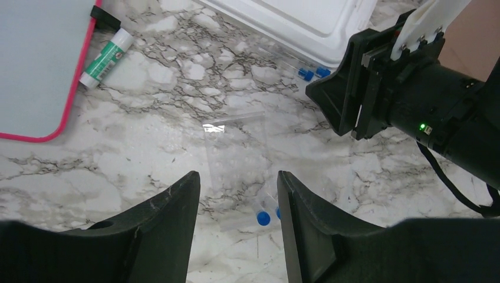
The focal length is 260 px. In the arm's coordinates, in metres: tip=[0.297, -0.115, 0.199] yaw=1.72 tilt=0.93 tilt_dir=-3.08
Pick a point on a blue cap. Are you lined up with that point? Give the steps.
Blue cap: pixel (263, 215)
Going straight down, the gripper lands at: (227, 166)
Gap right in the picture ≈ 0.033 m
Gap up in the picture ≈ -0.045 m
Picture right, in the arm's axes = (cos(yaw), sin(yaw)) = (cos(1.72), sin(1.72)) = (-0.149, 0.989)
Picture up, in the arm's axes = (-sin(yaw), cos(yaw)) = (-0.989, -0.149)
Move = gap right × picture right + gap up × picture up = 0.033 × (-0.149, 0.989) + (-0.045) × (-0.989, -0.149) = (0.040, 0.039) m
Goal = tip + move = (0.297, -0.115) + (0.040, 0.039) = (0.337, -0.076) m
Distance to move = √(0.040² + 0.039²) = 0.056 m
Lined up (within 0.02 m)? 0.056 ≥ 0.02, so no
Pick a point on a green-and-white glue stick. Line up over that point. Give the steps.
Green-and-white glue stick: pixel (113, 51)
Going straight down, the gripper lands at: (227, 166)
Gap right in the picture ≈ -0.137 m
Gap up in the picture ≈ 0.138 m
Picture right, in the arm's axes = (cos(yaw), sin(yaw)) = (cos(1.72), sin(1.72)) = (-0.149, 0.989)
Picture up, in the arm's axes = (-sin(yaw), cos(yaw)) = (-0.989, -0.149)
Move = gap right × picture right + gap up × picture up = -0.137 × (-0.149, 0.989) + 0.138 × (-0.989, -0.149) = (-0.116, -0.156) m
Goal = tip + move = (0.297, -0.115) + (-0.116, -0.156) = (0.181, -0.271) m
Distance to move = √((-0.116)² + (-0.156)²) = 0.194 m
Lined up before the move (within 0.02 m)? 0.194 ≥ 0.02, so no
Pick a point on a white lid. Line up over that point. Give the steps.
White lid: pixel (313, 26)
Going straight down, the gripper lands at: (227, 166)
Gap right in the picture ≈ 0.112 m
Gap up in the picture ≈ 0.184 m
Picture right, in the arm's axes = (cos(yaw), sin(yaw)) = (cos(1.72), sin(1.72)) = (-0.149, 0.989)
Picture up, in the arm's axes = (-sin(yaw), cos(yaw)) = (-0.989, -0.149)
Move = gap right × picture right + gap up × picture up = 0.112 × (-0.149, 0.989) + 0.184 × (-0.989, -0.149) = (-0.199, 0.083) m
Goal = tip + move = (0.297, -0.115) + (-0.199, 0.083) = (0.098, -0.032) m
Distance to move = √((-0.199)² + 0.083²) = 0.216 m
Lined up before the move (within 0.02 m)? 0.216 ≥ 0.02, so no
